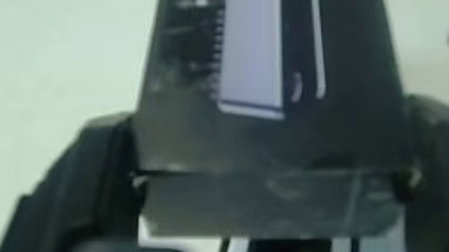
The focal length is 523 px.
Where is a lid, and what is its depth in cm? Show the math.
Location: (268, 24)
Edge pixels: (155, 24), (387, 24)
Size in the image = 387 - 155 = 232 px
Real size ≈ 5.1 cm
Depth = focal length * real size / size in the image = 523 * 5.1 / 232 = 11.5 cm
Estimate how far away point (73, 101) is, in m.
0.271
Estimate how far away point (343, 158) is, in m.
0.096
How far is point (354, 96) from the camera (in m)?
0.103
